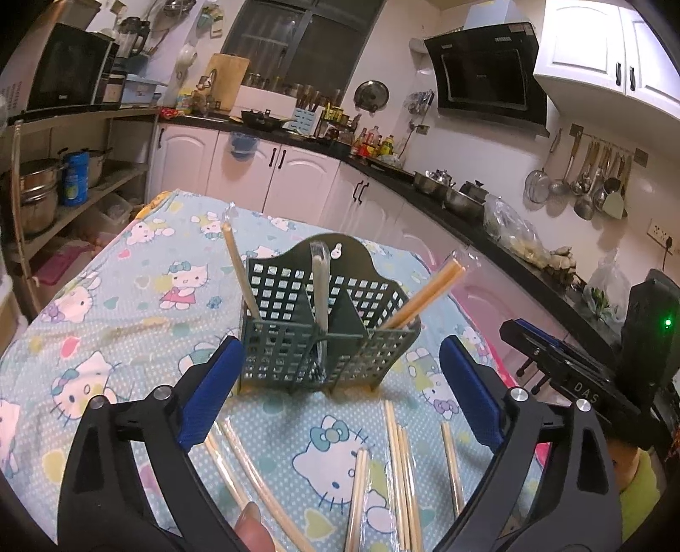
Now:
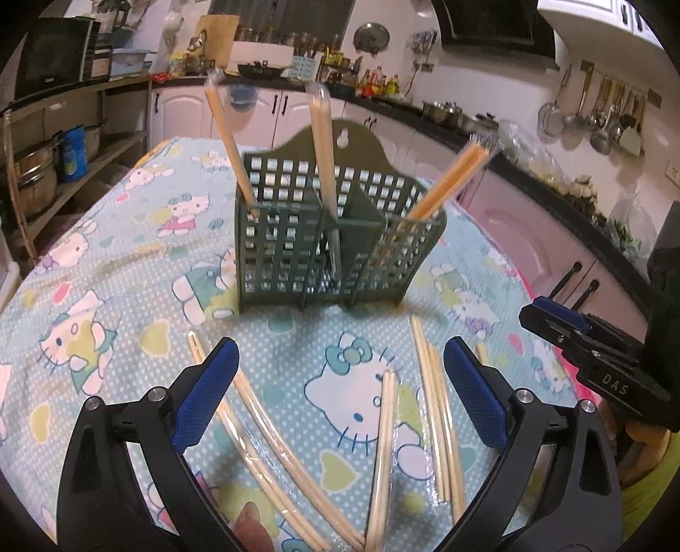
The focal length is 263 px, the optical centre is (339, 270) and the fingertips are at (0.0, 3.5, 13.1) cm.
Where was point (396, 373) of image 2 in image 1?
[368, 450]
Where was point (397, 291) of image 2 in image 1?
[374, 379]
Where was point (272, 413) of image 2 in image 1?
[266, 479]
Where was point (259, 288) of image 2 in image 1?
[256, 376]
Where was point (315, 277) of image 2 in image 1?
[305, 370]
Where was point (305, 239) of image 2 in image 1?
[299, 346]
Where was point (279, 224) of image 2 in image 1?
[277, 335]
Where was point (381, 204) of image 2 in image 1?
[365, 304]
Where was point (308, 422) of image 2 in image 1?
[295, 487]
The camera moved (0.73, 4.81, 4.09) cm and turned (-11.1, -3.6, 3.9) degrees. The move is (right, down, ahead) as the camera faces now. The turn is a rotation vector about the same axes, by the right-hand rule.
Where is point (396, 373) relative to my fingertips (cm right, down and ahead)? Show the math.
Same point in image 1: (368, 450)
Lens distortion: too large to triangulate
Estimated depth: about 21.2 cm
Right of the camera: about 4.9 cm
Down from the camera: about 9.0 cm
Offset = (right, down, depth) - fingertips = (4.9, 9.0, 21.2) - (0.0, 3.5, 13.1) = (4.9, 5.5, 8.1) cm
Would the fingertips close on that exact spot? no
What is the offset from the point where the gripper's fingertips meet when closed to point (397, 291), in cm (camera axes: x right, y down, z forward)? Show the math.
Same point in image 1: (374, 379)
Lens distortion: too large to triangulate
Estimated depth: about 27.5 cm
Right of the camera = (x - centre x) * depth / focal length = (397 - 339) * 27.5 / 263 = 6.1 cm
Down from the camera = (y - centre y) * depth / focal length = (291 - 270) * 27.5 / 263 = 2.2 cm
Offset = (right, down, depth) - fingertips = (6.1, 2.2, 27.5) - (0.0, 3.5, 13.1) = (6.1, -1.3, 14.4) cm
Would the fingertips close on that exact spot? no
